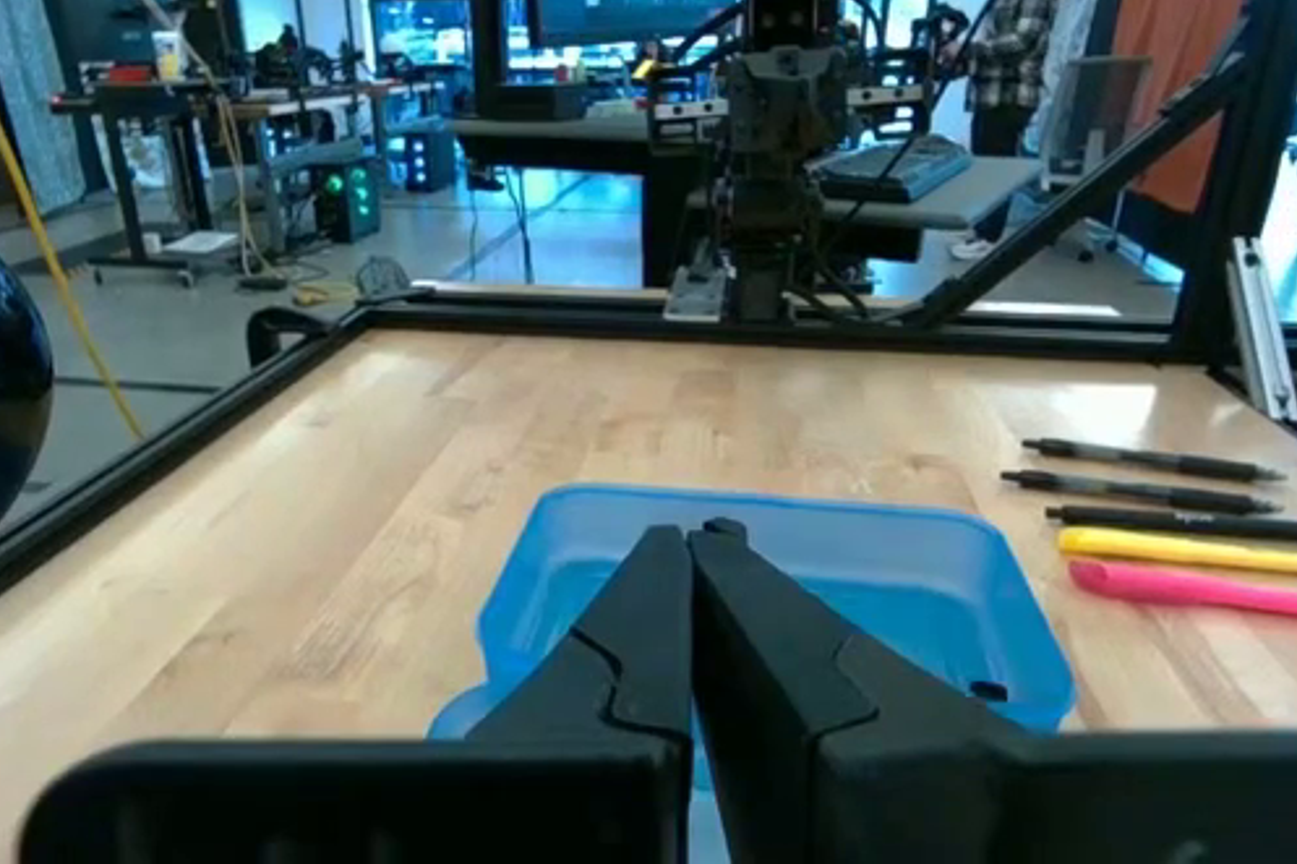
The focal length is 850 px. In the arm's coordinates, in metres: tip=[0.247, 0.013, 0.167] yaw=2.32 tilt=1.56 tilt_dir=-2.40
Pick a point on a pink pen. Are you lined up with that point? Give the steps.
Pink pen: pixel (1149, 586)
Where the gripper would land if lowered vertically: below the image
Error right in the image ≈ 0.253 m
Error up in the image ≈ 0.248 m
Image right, in the arm's axes = (cos(yaw), sin(yaw)) = (cos(2.32), sin(2.32)) = (-0.681, 0.732)
Image up, in the arm's axes = (-sin(yaw), cos(yaw)) = (-0.732, -0.681)
Move = error right · image right + error up · image up = 0.253 · (-0.681, 0.732) + 0.248 · (-0.732, -0.681) = (-0.354, 0.016) m
Goal = tip + move = (0.247, 0.013) + (-0.354, 0.016) = (-0.107, 0.029) m
Distance to move = √((-0.354)² + 0.016²) = 0.354 m
Lined up (within 0.02 m)? 0.354 ≥ 0.02, so no
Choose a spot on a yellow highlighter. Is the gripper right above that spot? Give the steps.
Yellow highlighter: pixel (1102, 541)
Where the gripper would land if lowered vertically: below the image
Error right in the image ≈ 0.252 m
Error up in the image ≈ 0.287 m
Image right, in the arm's axes = (cos(yaw), sin(yaw)) = (cos(2.32), sin(2.32)) = (-0.681, 0.732)
Image up, in the arm's axes = (-sin(yaw), cos(yaw)) = (-0.732, -0.681)
Move = error right · image right + error up · image up = 0.252 · (-0.681, 0.732) + 0.287 · (-0.732, -0.681) = (-0.382, -0.011) m
Goal = tip + move = (0.247, 0.013) + (-0.382, -0.011) = (-0.135, 0.002) m
Distance to move = √((-0.382)² + (-0.011)²) = 0.382 m
Lined up (within 0.02 m)? 0.382 ≥ 0.02, so no
